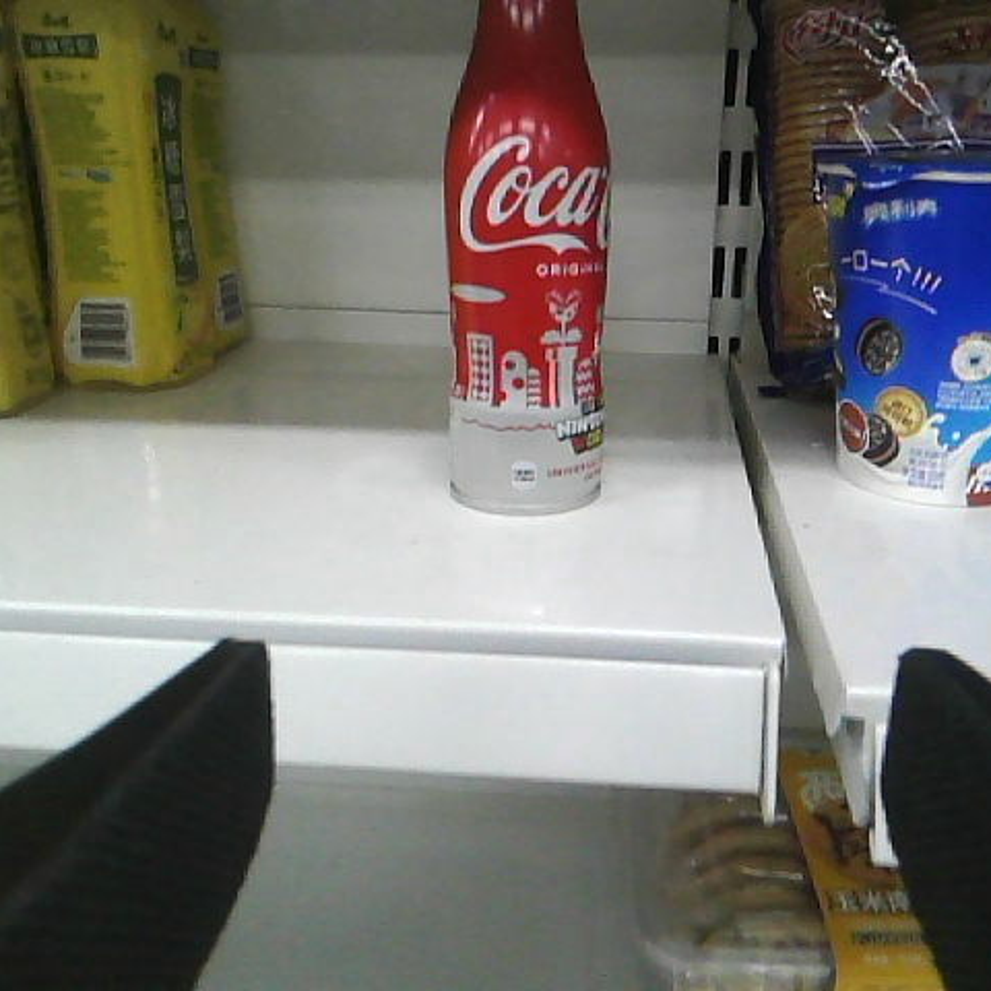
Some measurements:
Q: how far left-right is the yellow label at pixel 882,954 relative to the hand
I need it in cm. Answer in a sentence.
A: My estimate is 12.5 cm right.
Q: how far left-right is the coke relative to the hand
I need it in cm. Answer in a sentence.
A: My estimate is 1.4 cm left.
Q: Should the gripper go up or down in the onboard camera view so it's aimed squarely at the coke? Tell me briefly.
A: Up from the camera's view.
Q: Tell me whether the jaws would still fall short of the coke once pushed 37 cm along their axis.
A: no
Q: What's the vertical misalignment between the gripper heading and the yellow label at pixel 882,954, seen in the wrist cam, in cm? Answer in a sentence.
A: Move 27.2 cm down.
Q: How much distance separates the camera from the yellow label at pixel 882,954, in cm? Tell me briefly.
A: Close to 42.4 cm.
